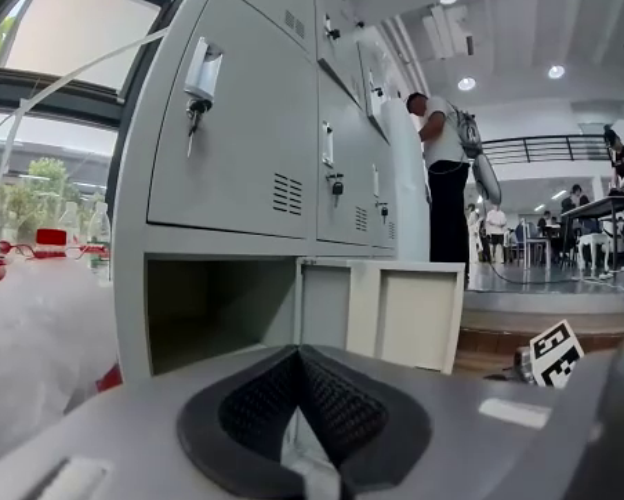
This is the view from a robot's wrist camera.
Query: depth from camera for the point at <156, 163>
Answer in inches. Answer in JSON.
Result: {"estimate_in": 7}
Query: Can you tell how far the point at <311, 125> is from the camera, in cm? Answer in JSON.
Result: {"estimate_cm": 39}
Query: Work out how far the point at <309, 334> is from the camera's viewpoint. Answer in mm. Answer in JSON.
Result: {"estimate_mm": 391}
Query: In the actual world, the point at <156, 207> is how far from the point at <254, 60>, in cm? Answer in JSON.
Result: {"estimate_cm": 30}
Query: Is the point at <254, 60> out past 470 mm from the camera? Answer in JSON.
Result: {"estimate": false}
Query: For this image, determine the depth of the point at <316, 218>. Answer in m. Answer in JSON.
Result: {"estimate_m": 0.40}
